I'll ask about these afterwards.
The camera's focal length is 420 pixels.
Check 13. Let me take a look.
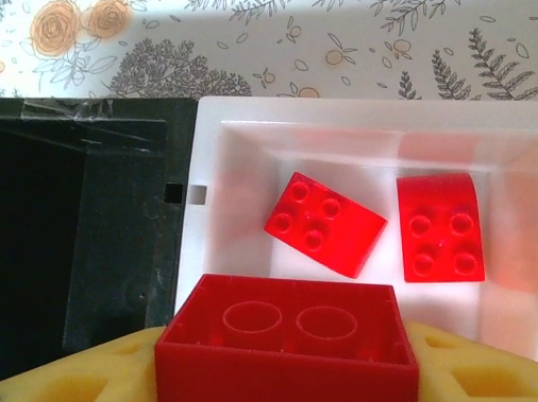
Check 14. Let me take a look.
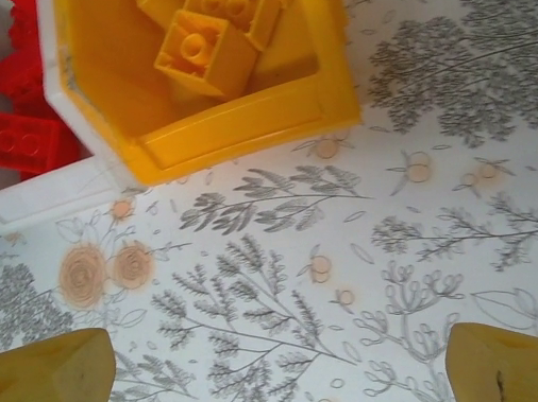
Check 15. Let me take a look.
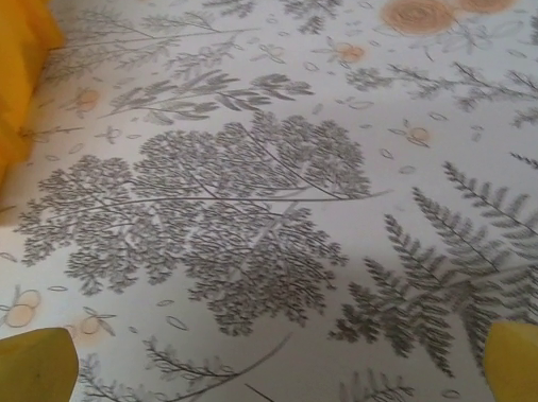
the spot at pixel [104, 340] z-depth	15 cm
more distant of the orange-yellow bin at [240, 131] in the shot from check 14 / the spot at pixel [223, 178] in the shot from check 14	the spot at pixel [223, 178] in the shot from check 14
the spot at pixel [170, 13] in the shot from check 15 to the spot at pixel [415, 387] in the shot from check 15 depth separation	13 cm
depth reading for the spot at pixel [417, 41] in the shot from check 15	22 cm
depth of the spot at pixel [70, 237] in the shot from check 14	28 cm
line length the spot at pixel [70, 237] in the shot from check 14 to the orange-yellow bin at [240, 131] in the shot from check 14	16 cm
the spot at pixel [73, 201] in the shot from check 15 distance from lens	19 cm
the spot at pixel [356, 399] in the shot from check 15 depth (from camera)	13 cm
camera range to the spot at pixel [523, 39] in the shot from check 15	21 cm
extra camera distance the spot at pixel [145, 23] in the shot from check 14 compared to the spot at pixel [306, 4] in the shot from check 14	8 cm
